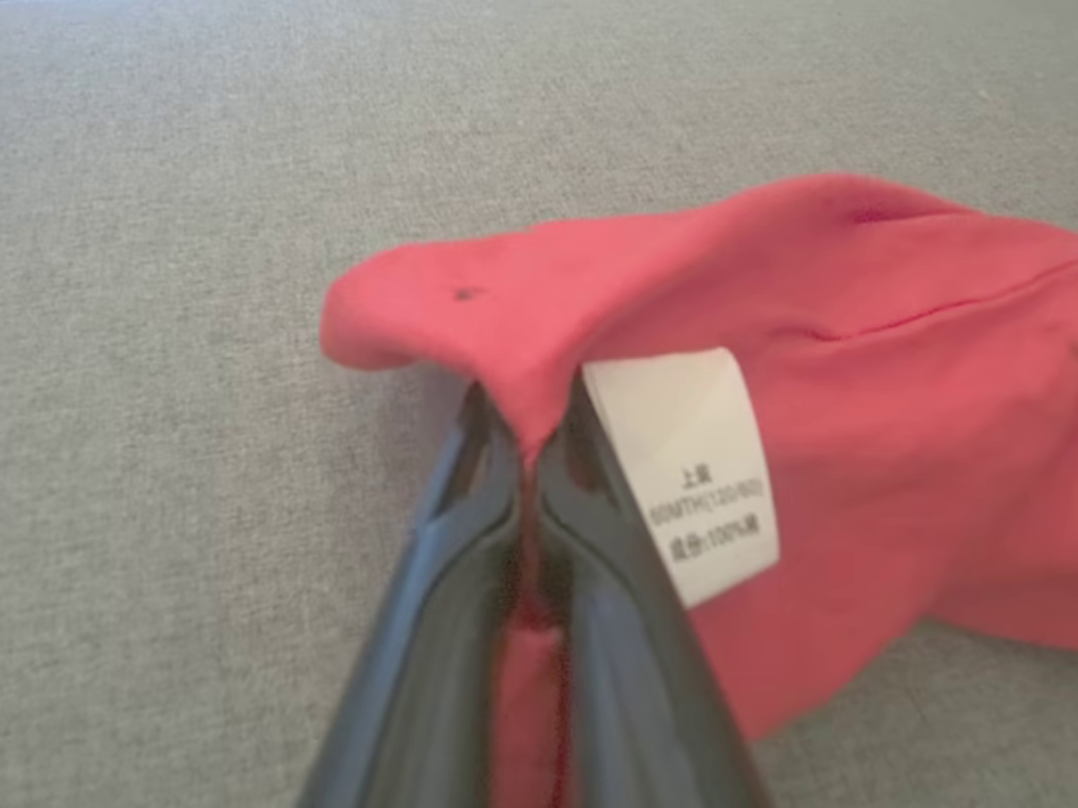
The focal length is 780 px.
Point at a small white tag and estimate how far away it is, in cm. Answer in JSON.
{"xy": [669, 398], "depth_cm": 10.4}
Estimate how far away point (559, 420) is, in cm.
9.1
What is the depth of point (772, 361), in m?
0.13
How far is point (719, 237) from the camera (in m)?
0.13
